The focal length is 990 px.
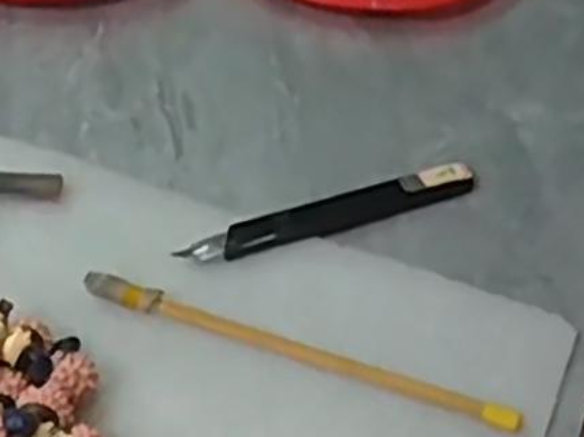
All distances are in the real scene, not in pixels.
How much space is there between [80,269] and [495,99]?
227 millimetres

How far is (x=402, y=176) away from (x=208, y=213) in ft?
0.303

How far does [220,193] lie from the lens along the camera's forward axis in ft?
1.499

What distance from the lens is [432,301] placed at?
0.426 metres

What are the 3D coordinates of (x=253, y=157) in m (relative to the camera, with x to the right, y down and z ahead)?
(-0.018, -0.029, 0.474)

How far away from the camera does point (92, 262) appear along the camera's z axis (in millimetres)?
430

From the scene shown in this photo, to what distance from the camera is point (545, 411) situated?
0.396 m

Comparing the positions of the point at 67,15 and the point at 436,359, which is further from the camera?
the point at 67,15

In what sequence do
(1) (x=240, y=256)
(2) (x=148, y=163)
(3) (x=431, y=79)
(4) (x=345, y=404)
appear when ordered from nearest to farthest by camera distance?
(4) (x=345, y=404), (1) (x=240, y=256), (2) (x=148, y=163), (3) (x=431, y=79)

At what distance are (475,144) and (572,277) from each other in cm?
8.3

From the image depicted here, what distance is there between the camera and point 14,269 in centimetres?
42.9

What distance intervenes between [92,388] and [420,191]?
0.569 feet

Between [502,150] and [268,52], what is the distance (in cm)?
13.3

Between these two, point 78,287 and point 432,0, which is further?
point 432,0

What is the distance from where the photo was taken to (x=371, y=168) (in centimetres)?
46.9

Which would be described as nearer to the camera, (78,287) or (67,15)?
(78,287)

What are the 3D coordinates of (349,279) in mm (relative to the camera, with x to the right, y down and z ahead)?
(25, 26, 428)

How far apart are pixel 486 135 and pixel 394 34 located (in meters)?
0.082

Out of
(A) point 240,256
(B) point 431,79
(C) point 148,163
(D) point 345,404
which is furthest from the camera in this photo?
(B) point 431,79

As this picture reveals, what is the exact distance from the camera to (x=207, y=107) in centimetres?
50.0

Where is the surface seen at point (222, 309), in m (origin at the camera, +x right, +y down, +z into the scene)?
(-0.029, 0.038, 0.413)

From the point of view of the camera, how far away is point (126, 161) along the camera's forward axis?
0.471 meters

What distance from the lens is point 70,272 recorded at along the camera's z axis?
424 mm
